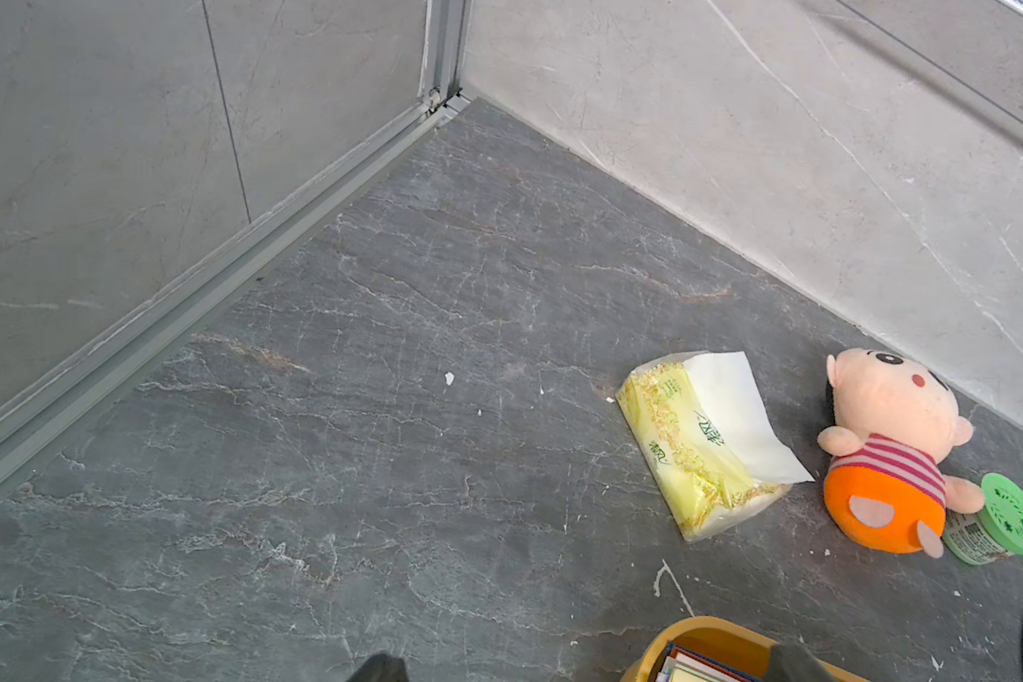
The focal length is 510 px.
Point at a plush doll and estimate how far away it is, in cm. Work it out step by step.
Position in the image: (898, 427)
Edge pixels: (891, 551), (914, 362)
Span in pixels = sqrt((914 - 891)**2 + (551 - 362)**2) = 190 px
True span ~ 15.2 cm
Depth = focal length * true span / span in pixels = 510 * 15.2 / 190 = 40.8 cm
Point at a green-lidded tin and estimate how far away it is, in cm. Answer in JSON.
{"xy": [993, 534], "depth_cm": 43.7}
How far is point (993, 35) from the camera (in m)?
0.422
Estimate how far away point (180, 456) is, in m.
0.297
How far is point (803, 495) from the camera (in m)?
0.443
